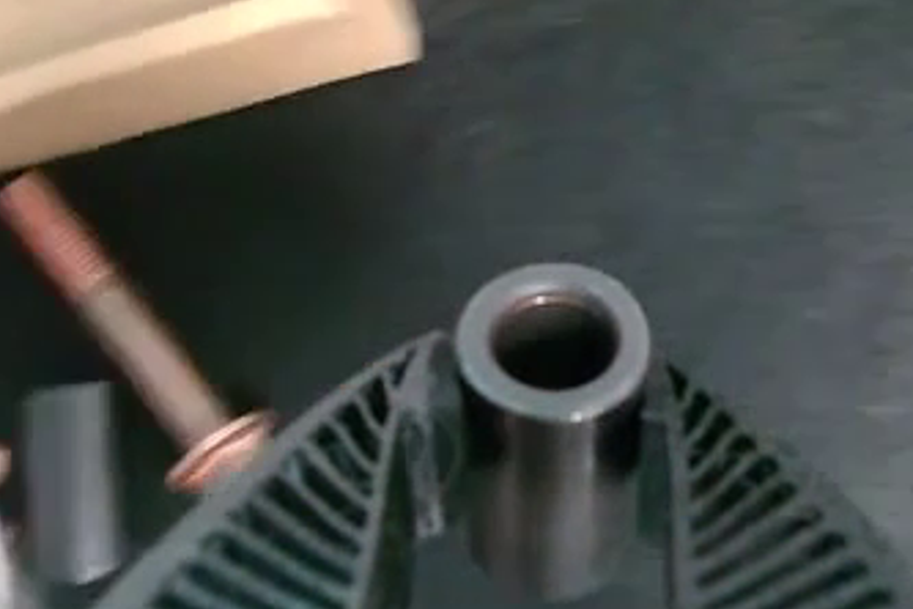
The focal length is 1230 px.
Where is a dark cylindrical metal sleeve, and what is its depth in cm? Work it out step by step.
Position in the image: (555, 352)
Opposite edges: (467, 432), (640, 432)
Span in the image = 640 - 467 = 173 px
Actual span ~ 1.7 cm
Distance = focal length * actual span / span in the image = 1230 * 1.7 / 173 = 12.1 cm
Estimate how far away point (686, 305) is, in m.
0.216
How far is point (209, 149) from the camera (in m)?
0.232
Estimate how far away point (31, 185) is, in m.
0.229
